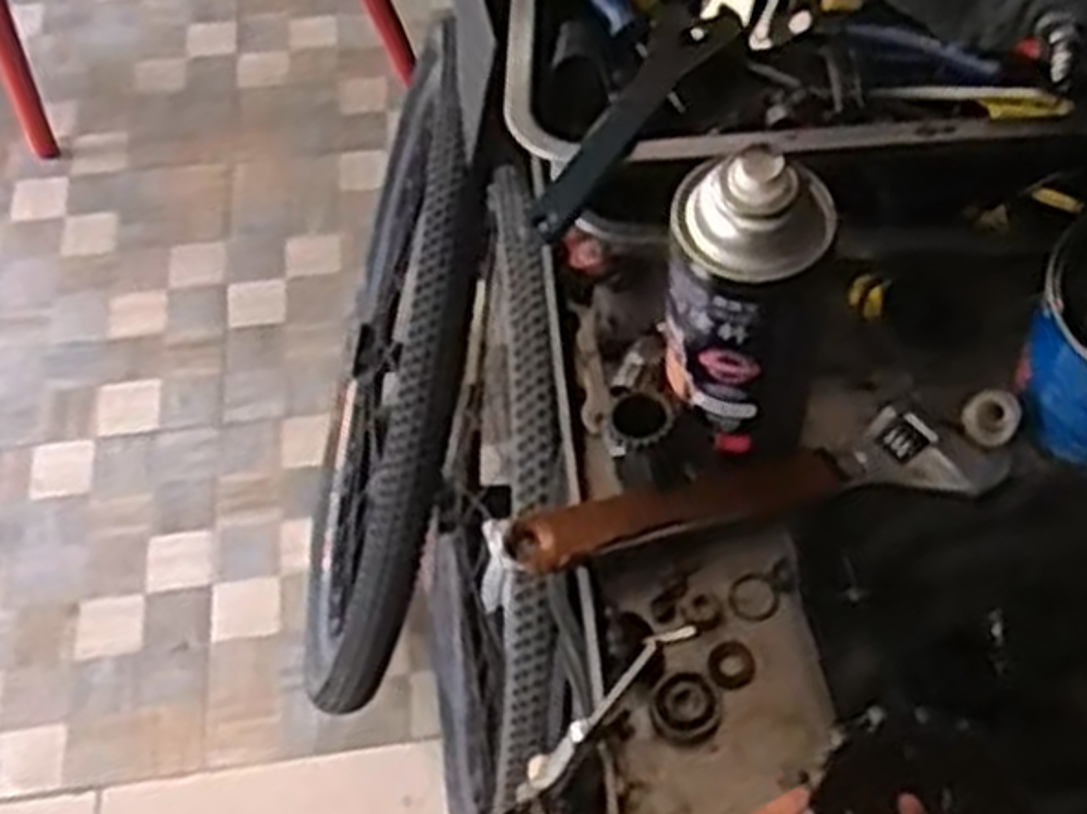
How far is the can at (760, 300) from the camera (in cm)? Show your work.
Endpoints: (777, 150), (720, 453)
Physical size ≈ 12.8 cm
Apparent size = √((777 - 720)² + (453 - 150)²) = 308 px
Focal length ≈ 1440 px
Distance = focal length · physical size / apparent size = 1440 · 12.8 / 308 = 59.8 cm
